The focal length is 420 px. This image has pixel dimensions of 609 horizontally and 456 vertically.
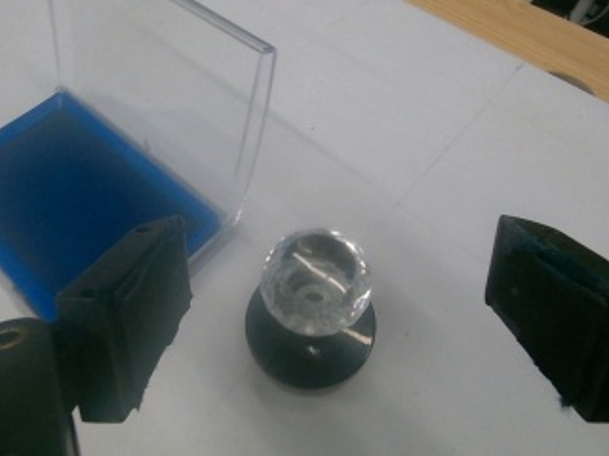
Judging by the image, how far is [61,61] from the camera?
26.8 cm

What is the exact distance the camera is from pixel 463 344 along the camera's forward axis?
0.19 m

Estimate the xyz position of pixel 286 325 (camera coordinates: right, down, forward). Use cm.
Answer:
(-0.5, 3.0, 12.6)

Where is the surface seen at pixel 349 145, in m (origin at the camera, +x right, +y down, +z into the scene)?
(0.026, -0.048, 0.240)

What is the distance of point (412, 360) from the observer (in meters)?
0.18

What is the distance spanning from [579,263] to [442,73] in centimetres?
23.0

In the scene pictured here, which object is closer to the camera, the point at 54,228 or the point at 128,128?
the point at 54,228

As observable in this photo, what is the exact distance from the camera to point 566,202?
225mm

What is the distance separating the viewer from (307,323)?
0.13 m

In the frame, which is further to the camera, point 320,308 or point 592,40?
point 592,40

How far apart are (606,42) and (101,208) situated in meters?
0.38

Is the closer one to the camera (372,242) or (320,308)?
(320,308)

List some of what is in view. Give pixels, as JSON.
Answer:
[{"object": "clear faceted knob", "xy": [316, 272]}]

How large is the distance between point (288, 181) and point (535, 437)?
16.4 centimetres

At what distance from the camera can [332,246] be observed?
12.7 centimetres

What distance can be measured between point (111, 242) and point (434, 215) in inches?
6.35

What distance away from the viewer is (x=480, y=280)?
202 mm

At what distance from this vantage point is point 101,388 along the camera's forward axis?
0.224 feet
